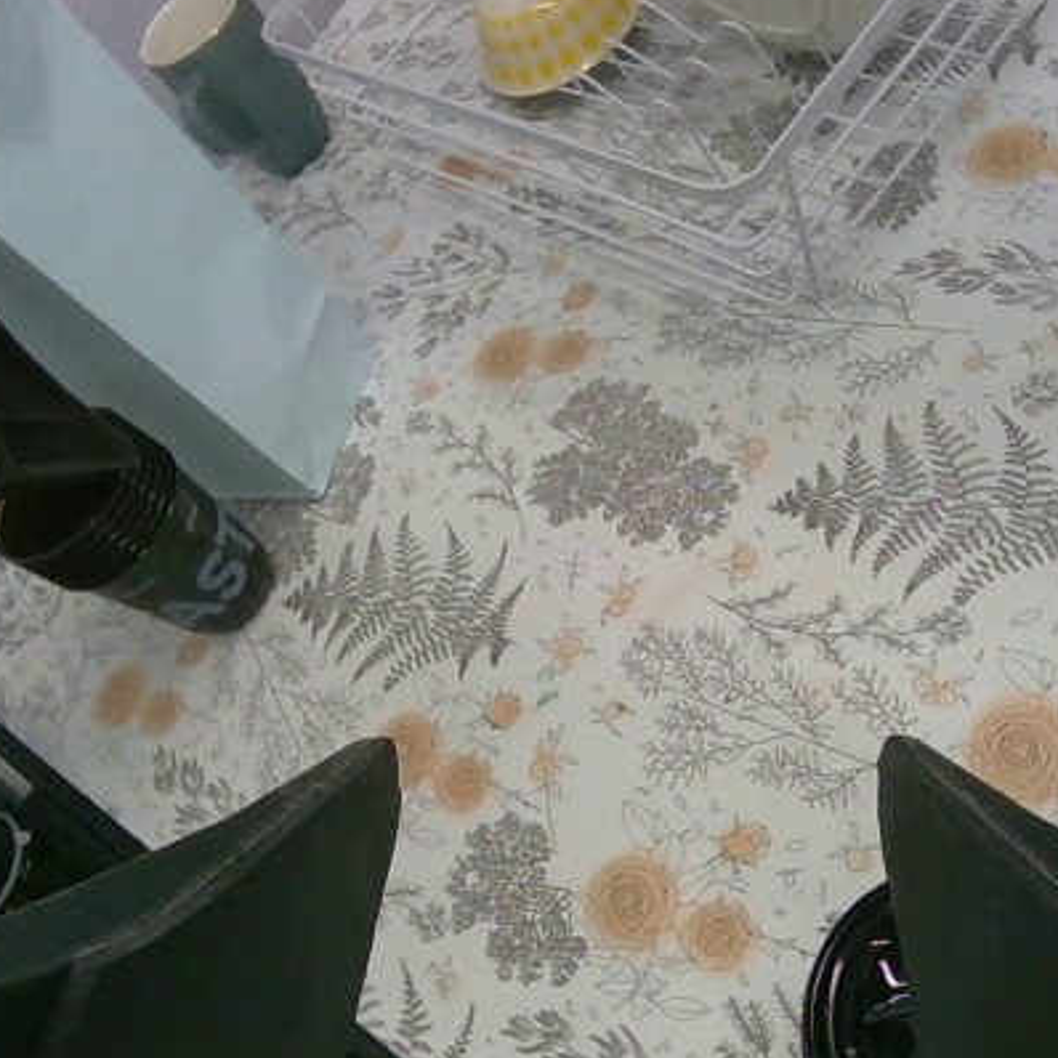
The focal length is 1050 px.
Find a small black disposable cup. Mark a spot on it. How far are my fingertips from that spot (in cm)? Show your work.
Where the fingertips would meet: at (634, 763), depth ≈ 14.9 cm
Small black disposable cup: at (139, 535), depth ≈ 50.1 cm
Ahead = object depth - fingertip depth = 50.1 - 14.9 = 35.2 cm
Right of the fingertips ≈ -24.2 cm
Down from the fingertips ≈ -6.4 cm
Distance = √(ahead² + right² + down²) = √(35.2² + (-24.2)² + (-6.4)²) = 43.2 cm
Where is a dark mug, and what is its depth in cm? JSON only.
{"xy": [245, 99], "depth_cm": 70.2}
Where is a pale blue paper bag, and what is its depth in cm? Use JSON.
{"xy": [131, 269], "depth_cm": 49.3}
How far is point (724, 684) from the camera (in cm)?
46.7
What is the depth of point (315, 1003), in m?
0.112
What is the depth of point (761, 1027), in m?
0.402
